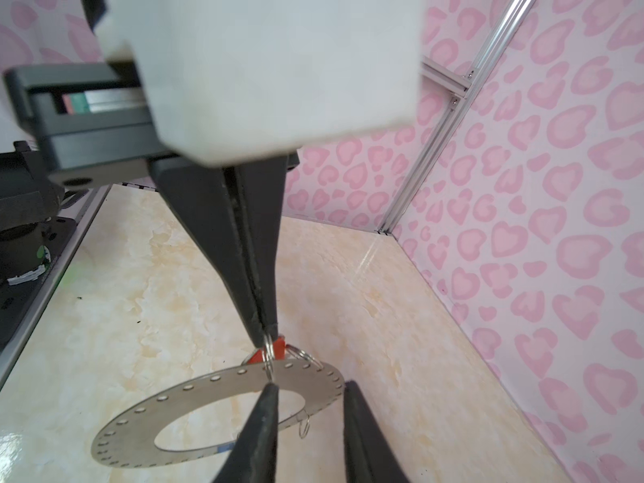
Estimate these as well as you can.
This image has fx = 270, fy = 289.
The table at pixel (135, 293) is how far from the camera (millimetres)? A rough figure will do. Digits only. 361
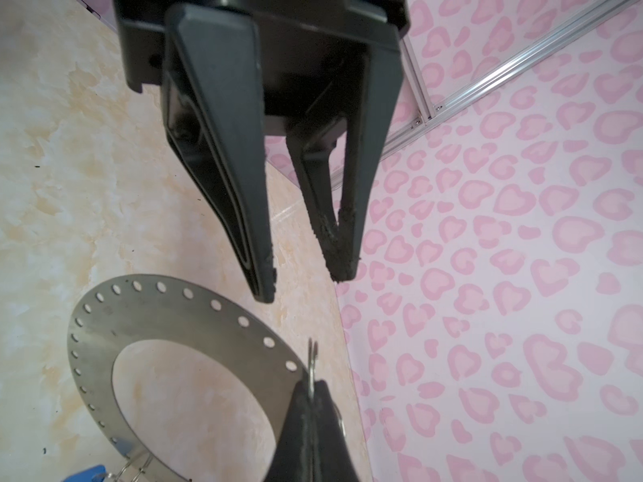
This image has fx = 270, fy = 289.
The surface at (251, 171) is how far from the camera (millimetres)? A rough figure will do. Digits only. 79
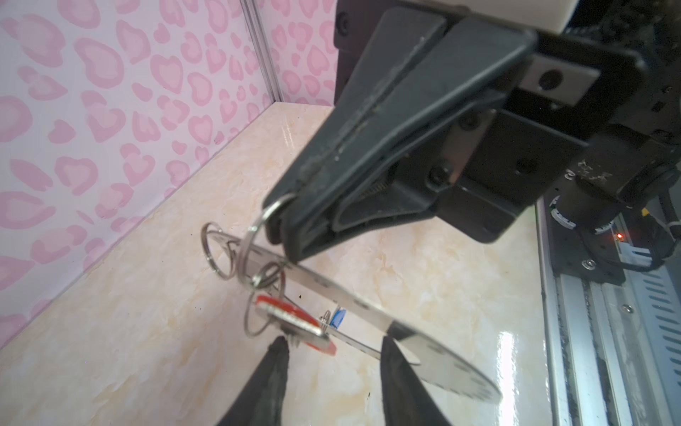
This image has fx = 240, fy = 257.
The surface at (123, 263) is how far from the camera (millimetres)? A rough figure will do. Digits only. 443
